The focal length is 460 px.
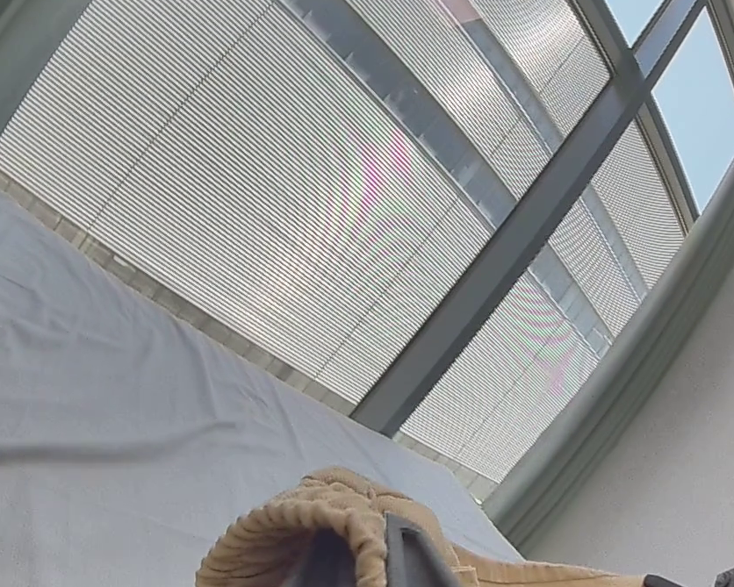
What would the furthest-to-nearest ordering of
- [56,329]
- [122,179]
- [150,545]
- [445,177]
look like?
[445,177]
[122,179]
[56,329]
[150,545]

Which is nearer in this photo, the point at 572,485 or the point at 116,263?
the point at 116,263

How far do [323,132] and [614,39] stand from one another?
121.5 cm

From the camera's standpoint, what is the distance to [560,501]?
6.042 feet

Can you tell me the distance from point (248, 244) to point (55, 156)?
1.773 ft

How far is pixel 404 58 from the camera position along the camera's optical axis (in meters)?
1.224

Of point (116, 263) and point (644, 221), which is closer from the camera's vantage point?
point (116, 263)

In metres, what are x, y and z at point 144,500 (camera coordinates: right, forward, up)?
(-0.244, 0.445, -0.229)

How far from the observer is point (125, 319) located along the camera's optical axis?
799 mm

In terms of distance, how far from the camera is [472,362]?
158.6 cm

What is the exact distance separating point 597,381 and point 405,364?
87.5cm

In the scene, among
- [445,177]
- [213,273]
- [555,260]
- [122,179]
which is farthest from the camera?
[555,260]

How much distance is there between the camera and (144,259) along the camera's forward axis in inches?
42.75

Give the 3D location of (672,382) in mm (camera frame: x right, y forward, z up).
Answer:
(1465, 1918, -429)

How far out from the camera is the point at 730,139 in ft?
6.582

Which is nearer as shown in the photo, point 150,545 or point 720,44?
point 150,545

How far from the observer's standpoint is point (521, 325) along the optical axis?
1632mm

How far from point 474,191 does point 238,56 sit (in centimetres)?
85.1

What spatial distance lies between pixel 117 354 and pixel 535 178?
1455mm

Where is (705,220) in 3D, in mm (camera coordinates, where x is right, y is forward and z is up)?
(1579, 1813, 333)

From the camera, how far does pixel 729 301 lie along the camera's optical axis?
1.912 meters

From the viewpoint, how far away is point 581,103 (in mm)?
1572

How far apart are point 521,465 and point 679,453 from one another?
746mm
